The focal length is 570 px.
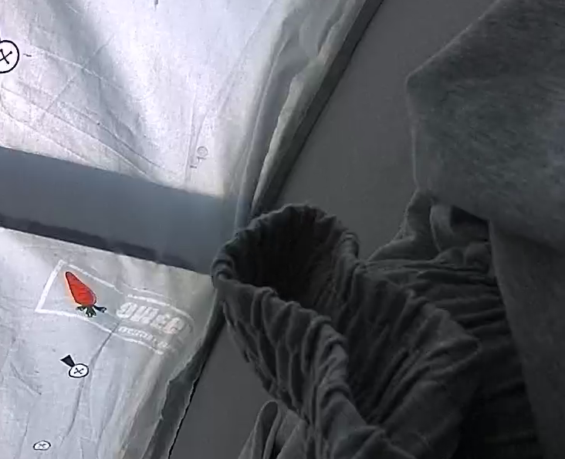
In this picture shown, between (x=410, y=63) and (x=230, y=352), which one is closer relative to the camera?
(x=410, y=63)

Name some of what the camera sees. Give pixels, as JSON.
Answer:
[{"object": "elastic waistband", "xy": [343, 376]}]

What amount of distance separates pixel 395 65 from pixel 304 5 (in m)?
0.140

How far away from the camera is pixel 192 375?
624 mm

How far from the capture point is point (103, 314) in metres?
0.604

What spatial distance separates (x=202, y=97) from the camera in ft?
1.549

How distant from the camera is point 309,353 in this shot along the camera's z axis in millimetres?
128

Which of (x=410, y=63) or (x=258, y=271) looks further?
(x=410, y=63)

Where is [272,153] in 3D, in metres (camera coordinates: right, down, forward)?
(-0.009, -0.065, 0.485)

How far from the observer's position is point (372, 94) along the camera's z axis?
365 mm

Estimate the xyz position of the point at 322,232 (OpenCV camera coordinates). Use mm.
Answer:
(11, 1, 158)

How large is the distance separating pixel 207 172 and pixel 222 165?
15 millimetres

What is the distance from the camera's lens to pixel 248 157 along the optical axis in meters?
0.496

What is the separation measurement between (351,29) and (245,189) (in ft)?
0.540

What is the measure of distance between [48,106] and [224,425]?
309 millimetres

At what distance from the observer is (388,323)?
0.132 meters

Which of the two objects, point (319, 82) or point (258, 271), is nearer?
point (258, 271)

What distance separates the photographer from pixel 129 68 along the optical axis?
0.442 meters
